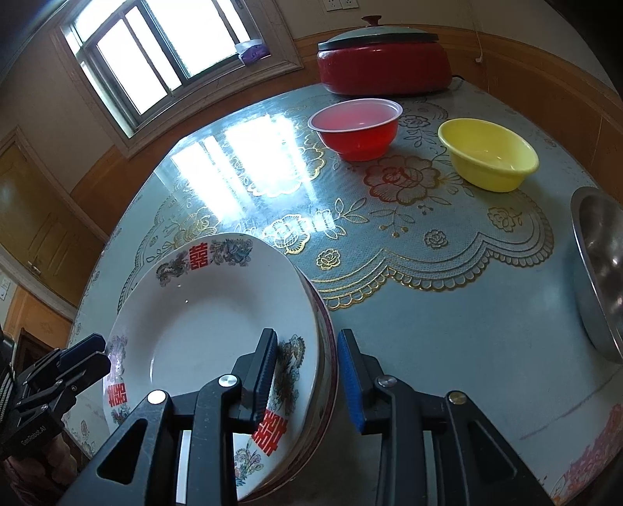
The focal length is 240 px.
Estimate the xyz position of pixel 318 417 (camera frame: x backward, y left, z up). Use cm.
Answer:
(-10.0, -0.6, -7.0)

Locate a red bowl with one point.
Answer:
[356,129]

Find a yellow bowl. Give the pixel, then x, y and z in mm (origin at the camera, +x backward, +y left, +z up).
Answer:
(489, 154), at (-201, -222, 143)

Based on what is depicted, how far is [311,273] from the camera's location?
202mm

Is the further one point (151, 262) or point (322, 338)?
point (151, 262)

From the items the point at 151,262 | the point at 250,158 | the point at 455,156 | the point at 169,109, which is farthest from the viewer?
the point at 169,109

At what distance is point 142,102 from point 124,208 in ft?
3.320

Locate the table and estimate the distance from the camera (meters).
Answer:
[448,323], 0.142 meters

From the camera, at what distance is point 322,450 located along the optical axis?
0.401ft

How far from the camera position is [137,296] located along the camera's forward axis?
185mm

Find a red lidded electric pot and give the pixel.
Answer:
(384,62)

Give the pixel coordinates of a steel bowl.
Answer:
(602, 280)

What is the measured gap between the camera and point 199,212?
32.6 centimetres

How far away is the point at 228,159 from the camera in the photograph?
40.8 cm

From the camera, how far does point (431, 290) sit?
0.521 feet

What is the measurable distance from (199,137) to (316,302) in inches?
30.16

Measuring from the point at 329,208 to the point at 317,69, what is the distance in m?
1.247

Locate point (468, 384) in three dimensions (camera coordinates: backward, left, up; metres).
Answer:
(-0.115, -0.104, -0.072)

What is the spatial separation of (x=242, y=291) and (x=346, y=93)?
48.9 cm

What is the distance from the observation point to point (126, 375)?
15.0 centimetres

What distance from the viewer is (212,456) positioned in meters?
0.044

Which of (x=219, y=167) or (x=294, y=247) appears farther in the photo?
(x=219, y=167)
